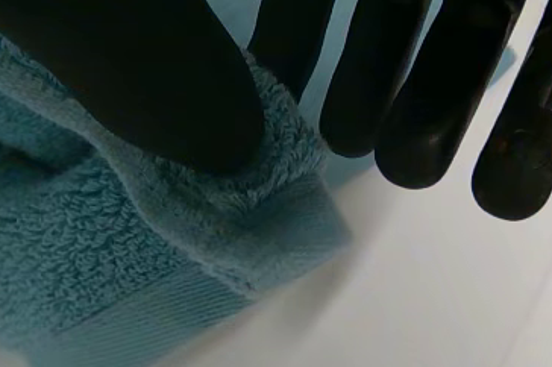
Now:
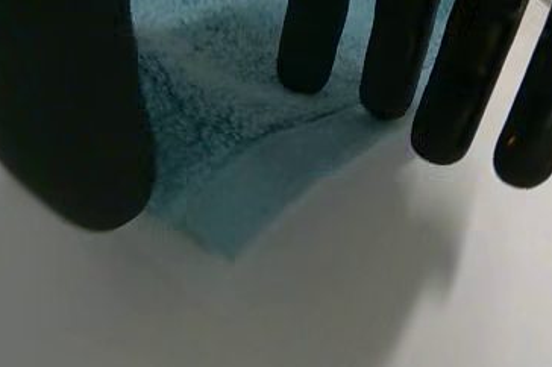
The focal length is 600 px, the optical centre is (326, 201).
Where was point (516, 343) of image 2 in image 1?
[465, 315]
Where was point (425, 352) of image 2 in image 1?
[398, 313]
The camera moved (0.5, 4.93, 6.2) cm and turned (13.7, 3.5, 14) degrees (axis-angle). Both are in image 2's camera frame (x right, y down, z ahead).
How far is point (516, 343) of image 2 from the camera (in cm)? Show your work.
Match in image 1: (465, 315)
Lens distortion: small
Without the rotation = (465, 315) rotated by (-13.7, -3.5, -14) degrees = (478, 433)
Disparity in y = 433 − 343 = 90 px
Pixels from centre = 433 − 201 = 232 px
Depth = (focal length × move down − pixels from centre × move ahead) ÷ disparity = (600 × 4.93 − 232 × 6.2) ÷ 90 = (2958 − 1438.4) ÷ 90 = 1519.6 ÷ 90 = 16.9 cm
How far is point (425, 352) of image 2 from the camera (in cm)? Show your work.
Match in image 1: (398, 313)
Lens distortion: small
Without the rotation = (398, 313) rotated by (-13.7, -3.5, -14) degrees = (410, 450)
Disparity in y = 450 − 352 = 98 px
Pixels from centre = 450 − 201 = 249 px
Depth = (focal length × move down − pixels from centre × move ahead) ÷ disparity = (600 × 4.93 − 249 × 6.2) ÷ 98 = (2958 − 1543.8) ÷ 98 = 1414.2 ÷ 98 = 14.4 cm
